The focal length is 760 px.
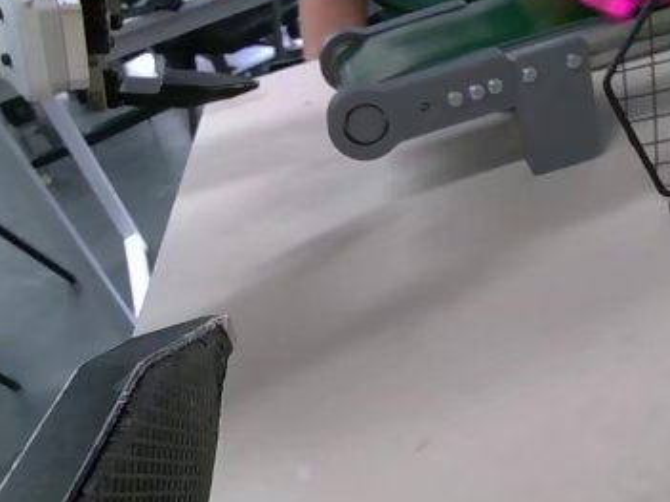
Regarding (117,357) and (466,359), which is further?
(466,359)

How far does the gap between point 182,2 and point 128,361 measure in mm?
1205

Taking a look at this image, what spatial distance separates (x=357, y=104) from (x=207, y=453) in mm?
296

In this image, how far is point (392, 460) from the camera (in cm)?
28.4

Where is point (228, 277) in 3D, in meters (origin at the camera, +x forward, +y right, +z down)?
(0.436, -0.059, 0.015)

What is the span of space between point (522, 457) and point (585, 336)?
6.5cm

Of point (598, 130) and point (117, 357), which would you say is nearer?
point (117, 357)

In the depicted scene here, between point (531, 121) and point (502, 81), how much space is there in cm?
2.8

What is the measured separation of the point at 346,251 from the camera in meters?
0.418

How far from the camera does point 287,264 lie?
42.6 cm

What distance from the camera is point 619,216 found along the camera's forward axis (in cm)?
35.7

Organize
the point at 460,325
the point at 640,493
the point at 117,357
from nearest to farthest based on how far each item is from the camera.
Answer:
the point at 117,357
the point at 640,493
the point at 460,325

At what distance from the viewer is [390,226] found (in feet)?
1.390

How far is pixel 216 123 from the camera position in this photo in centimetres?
66.3

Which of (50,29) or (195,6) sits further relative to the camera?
(195,6)

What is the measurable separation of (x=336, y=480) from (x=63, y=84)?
21.9 centimetres

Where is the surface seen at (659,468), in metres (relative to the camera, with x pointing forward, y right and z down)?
(0.239, 0.109, 0.073)

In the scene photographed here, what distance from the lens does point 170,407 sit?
8.2 centimetres

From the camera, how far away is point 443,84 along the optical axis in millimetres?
371

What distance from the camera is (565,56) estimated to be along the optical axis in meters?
0.370

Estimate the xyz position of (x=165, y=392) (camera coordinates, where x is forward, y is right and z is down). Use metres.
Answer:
(0.081, -0.017, 0.015)

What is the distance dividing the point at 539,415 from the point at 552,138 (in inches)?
6.91

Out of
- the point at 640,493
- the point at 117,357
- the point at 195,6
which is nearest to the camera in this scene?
the point at 117,357
